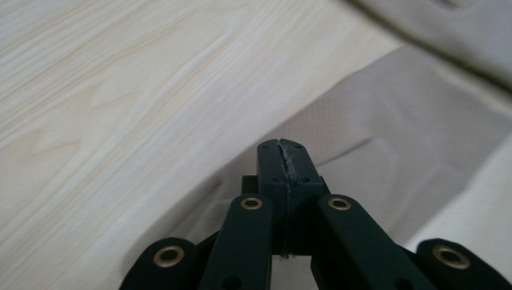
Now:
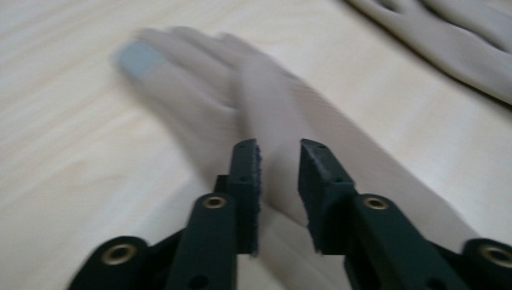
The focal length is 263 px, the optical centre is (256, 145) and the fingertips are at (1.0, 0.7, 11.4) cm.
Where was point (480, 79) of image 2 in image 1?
[426, 33]
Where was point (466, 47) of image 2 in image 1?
[415, 6]
